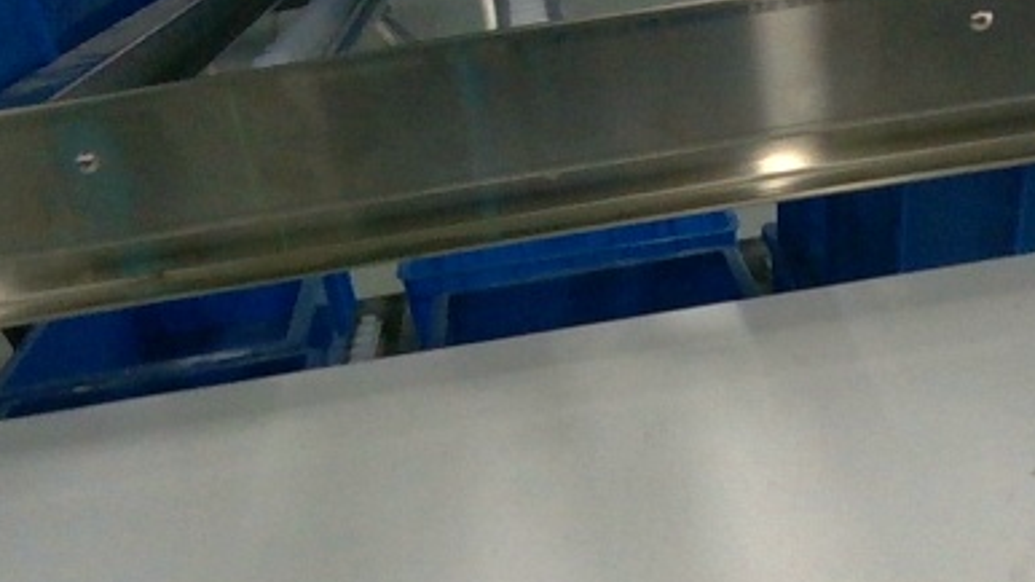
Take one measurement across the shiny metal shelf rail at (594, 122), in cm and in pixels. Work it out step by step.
Actual span ≈ 8.4 cm
Endpoints: (578, 22), (610, 220)
Apparent span = √((610 - 578)² + (220 - 22)²) = 201 px
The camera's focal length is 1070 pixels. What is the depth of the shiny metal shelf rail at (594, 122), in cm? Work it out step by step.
Distance = focal length · actual span / apparent span = 1070 · 8.4 / 201 = 44.7 cm
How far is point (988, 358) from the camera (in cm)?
52.2
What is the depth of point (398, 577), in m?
0.46
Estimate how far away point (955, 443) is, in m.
0.48
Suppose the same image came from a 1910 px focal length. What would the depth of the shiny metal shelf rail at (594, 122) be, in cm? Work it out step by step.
Distance = focal length · actual span / apparent span = 1910 · 8.4 / 201 = 79.8 cm
